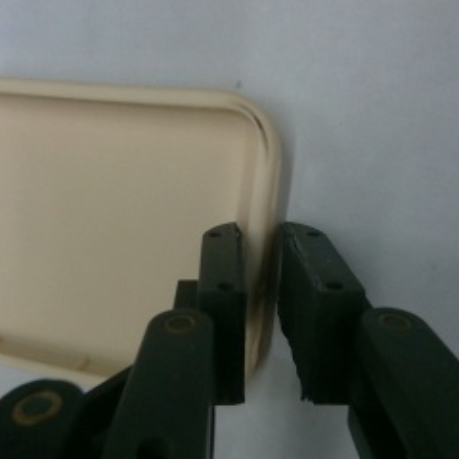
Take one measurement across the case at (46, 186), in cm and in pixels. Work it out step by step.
Actual size ≈ 8.5 cm
Edges: (35, 370), (53, 82)
Size in pixels = sqrt((53 - 35)^2 + (370 - 82)^2) = 289 px
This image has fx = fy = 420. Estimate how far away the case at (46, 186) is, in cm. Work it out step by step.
Distance from the camera = focal length * actual size / size in pixels = 420 * 8.5 / 289 = 12.4 cm
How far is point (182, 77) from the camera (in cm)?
10.8
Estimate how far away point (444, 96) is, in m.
0.094
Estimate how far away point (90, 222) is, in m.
0.107
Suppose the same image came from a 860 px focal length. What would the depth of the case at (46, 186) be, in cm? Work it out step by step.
Distance from the camera = focal length * actual size / size in pixels = 860 * 8.5 / 289 = 25.3 cm
